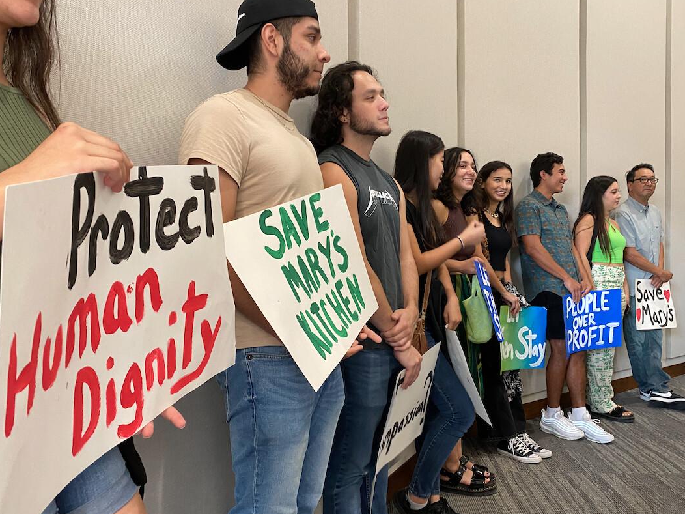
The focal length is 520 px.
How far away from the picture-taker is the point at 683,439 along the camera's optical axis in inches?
107

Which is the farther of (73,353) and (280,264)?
(280,264)

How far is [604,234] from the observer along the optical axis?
3138 mm

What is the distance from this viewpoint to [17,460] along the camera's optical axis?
1.47 ft

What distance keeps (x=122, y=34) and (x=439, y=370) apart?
4.45ft

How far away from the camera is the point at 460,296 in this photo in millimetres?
2275

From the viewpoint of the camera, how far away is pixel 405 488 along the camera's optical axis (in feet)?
7.14

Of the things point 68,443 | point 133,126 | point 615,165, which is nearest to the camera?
point 68,443

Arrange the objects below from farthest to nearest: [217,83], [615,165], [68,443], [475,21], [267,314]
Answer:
[615,165]
[475,21]
[217,83]
[267,314]
[68,443]

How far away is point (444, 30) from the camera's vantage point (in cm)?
252

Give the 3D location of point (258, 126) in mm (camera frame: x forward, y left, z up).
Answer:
(1077, 173, 268)

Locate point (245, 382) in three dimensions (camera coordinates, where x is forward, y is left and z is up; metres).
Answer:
(1.02, 0.19, -0.25)

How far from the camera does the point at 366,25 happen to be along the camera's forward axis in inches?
79.7

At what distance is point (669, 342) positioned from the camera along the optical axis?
4.01 m

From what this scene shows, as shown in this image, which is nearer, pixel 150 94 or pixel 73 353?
pixel 73 353

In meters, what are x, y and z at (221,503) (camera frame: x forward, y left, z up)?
(1.33, 0.31, -0.63)

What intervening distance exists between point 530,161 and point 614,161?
3.12 feet

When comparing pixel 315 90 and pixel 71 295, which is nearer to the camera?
pixel 71 295

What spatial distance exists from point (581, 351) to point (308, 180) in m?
2.40

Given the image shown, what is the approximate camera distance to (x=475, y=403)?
1831mm

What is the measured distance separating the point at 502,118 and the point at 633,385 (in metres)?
2.23

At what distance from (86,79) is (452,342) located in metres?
1.35

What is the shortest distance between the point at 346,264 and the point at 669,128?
156 inches
